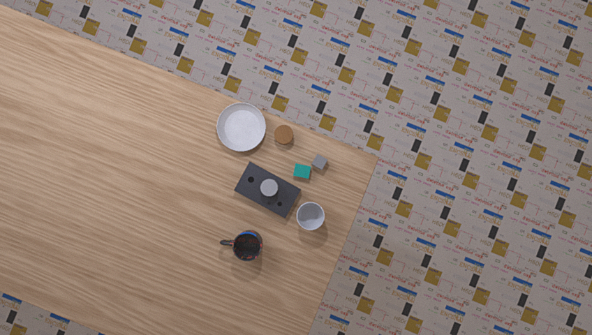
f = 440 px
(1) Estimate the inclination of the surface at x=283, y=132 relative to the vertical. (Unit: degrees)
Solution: 90 degrees
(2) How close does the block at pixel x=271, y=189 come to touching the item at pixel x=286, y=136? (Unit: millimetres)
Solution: 76 millimeters
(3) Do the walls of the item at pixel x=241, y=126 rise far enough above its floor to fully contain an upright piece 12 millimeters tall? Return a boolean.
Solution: true
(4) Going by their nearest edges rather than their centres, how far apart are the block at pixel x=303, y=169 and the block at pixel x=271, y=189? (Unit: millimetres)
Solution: 21 millimeters
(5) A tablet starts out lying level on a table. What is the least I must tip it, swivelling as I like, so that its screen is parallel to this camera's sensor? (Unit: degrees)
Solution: 2 degrees
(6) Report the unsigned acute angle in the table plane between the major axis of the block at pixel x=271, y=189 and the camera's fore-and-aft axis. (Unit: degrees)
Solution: 60 degrees
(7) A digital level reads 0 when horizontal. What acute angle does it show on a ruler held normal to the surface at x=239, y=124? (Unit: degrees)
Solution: 90 degrees
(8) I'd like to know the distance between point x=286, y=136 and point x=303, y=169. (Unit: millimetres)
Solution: 93 millimeters
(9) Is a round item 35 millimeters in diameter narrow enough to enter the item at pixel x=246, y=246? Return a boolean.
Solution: true
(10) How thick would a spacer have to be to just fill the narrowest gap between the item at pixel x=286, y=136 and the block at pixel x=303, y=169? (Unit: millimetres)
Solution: 54 millimeters
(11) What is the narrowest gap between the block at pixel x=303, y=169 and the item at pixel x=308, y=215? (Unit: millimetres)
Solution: 60 millimeters
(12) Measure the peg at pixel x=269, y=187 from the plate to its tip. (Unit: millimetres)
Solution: 35 millimeters
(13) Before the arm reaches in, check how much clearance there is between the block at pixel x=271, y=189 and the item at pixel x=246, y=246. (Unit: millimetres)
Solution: 66 millimeters
